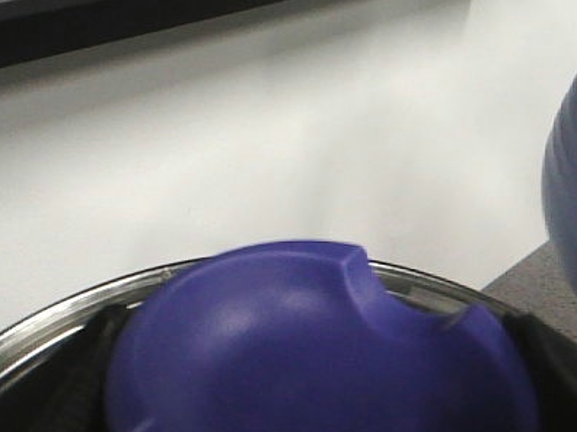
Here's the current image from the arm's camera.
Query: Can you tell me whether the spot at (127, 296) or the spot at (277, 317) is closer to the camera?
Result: the spot at (277, 317)
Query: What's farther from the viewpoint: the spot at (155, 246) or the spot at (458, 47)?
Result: the spot at (458, 47)
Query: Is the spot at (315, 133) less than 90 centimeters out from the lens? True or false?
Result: true
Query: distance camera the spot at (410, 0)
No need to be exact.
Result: 45 centimeters
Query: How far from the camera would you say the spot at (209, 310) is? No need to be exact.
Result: 11 centimeters
